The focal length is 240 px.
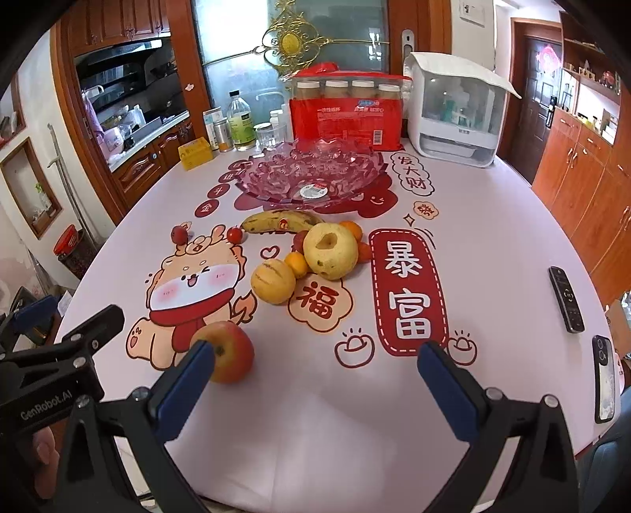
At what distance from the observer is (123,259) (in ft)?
1.286

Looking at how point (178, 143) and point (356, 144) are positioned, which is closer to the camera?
point (356, 144)

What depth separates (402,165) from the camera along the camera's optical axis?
0.520m

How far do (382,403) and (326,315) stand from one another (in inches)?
4.80

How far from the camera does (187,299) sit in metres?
0.315

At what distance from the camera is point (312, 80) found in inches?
17.65

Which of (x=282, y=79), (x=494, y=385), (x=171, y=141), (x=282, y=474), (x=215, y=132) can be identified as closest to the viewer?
(x=282, y=474)

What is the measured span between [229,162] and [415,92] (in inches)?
21.36

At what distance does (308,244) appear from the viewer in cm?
29.7

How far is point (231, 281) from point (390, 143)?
52.8 centimetres

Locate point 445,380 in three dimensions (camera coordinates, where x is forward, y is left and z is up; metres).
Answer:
(0.082, -0.053, -0.045)

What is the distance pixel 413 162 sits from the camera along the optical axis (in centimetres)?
53.3

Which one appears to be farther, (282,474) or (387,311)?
(387,311)

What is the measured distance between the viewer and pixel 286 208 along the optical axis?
1.224ft

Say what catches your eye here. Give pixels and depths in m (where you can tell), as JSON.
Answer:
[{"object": "apple", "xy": [227, 351], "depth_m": 0.212}, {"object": "remote control", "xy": [567, 298]}, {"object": "phone", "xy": [604, 379]}]

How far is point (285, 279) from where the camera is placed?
27.1 cm

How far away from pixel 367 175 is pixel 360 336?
0.298 metres

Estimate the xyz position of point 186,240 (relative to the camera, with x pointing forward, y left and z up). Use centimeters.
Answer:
(39.5, 23.8, 5.8)
